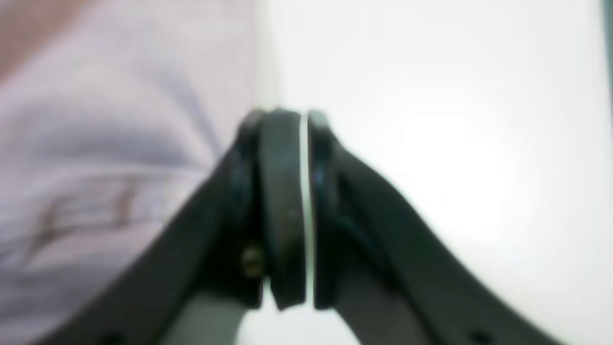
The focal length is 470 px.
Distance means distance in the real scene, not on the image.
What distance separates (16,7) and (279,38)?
3.45 inches

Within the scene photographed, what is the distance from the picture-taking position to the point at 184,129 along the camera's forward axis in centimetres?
16.6

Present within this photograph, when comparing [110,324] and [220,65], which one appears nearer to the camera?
[110,324]

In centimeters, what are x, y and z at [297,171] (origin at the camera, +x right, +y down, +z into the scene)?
(-0.2, 0.0, 9.1)

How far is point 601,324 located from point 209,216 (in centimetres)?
19.5

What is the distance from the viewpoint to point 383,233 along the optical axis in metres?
0.08

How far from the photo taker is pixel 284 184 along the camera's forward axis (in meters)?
0.09

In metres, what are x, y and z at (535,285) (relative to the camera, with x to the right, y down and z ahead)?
(0.095, 0.047, 0.196)

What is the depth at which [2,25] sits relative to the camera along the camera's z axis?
0.15 metres

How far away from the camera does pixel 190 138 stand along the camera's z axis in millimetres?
167

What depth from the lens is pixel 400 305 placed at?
2.71 inches

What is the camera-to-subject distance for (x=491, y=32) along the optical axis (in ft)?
0.63

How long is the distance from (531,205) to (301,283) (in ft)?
0.45

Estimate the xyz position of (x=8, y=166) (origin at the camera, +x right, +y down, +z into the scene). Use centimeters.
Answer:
(-9.8, -0.2, 15.4)

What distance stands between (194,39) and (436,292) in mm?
132

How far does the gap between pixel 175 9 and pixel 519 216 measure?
15.5 cm

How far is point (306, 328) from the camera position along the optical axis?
0.18 metres

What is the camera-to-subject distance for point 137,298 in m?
0.07

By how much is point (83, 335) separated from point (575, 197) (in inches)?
7.84

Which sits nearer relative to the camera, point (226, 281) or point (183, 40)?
point (226, 281)

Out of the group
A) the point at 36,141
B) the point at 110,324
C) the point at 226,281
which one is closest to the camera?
the point at 110,324

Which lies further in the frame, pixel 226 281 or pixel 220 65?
pixel 220 65

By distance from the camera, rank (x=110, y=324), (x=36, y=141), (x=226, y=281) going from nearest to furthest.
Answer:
(x=110, y=324) → (x=226, y=281) → (x=36, y=141)
